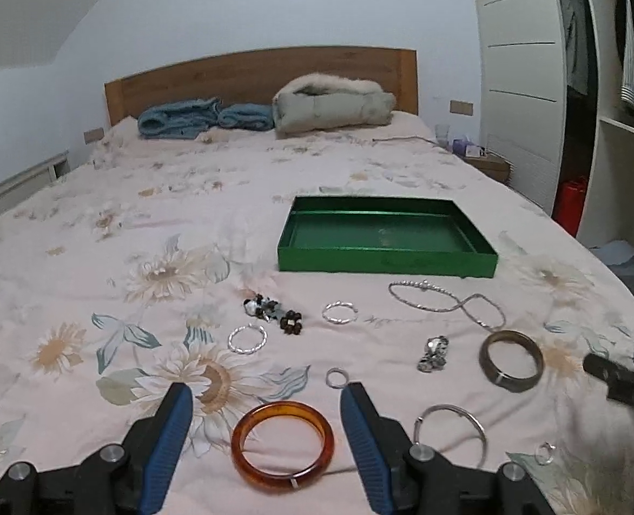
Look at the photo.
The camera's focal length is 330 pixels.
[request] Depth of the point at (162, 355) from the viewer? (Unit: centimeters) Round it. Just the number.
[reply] 29
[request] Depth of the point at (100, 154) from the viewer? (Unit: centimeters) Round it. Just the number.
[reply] 137
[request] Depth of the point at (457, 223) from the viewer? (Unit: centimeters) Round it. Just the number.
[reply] 57
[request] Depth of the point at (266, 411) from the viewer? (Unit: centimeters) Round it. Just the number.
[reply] 24
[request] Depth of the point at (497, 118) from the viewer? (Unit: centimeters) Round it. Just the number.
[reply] 170
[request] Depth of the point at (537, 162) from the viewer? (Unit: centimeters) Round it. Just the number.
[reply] 139
